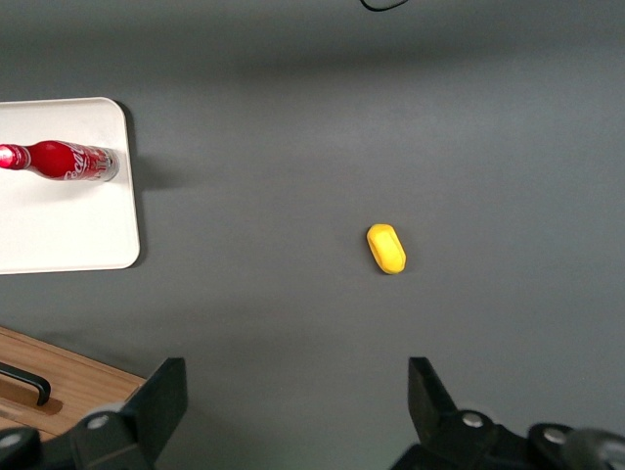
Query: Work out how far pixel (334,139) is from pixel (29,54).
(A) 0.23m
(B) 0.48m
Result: (B)
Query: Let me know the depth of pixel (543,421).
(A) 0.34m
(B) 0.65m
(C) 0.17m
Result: (B)
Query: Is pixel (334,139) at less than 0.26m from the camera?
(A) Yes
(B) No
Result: (B)
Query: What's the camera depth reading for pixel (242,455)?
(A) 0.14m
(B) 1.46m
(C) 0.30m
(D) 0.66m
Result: (D)
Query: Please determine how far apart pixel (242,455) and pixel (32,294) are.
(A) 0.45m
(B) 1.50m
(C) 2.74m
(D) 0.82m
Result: (A)
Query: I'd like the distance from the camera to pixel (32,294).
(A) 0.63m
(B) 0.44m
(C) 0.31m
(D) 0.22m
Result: (A)
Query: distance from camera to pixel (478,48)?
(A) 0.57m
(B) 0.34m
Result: (A)
